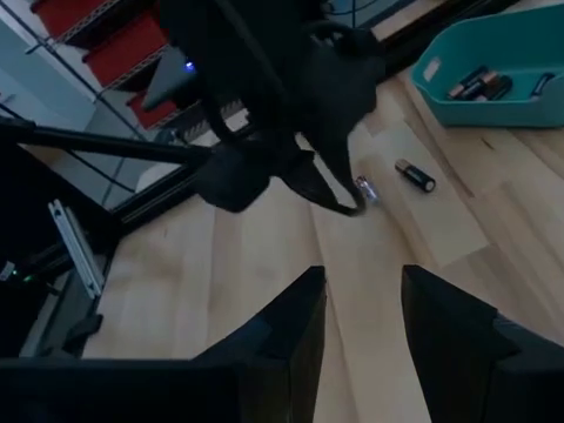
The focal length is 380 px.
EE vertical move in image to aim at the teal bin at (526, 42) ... up
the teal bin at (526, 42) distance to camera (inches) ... 14.5
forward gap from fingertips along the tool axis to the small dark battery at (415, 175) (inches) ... 9.8
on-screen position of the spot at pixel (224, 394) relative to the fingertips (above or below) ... below
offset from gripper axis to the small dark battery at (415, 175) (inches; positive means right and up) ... (3.0, -1.4)
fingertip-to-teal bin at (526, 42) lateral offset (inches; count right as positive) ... 7.4
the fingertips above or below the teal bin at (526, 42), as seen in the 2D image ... below
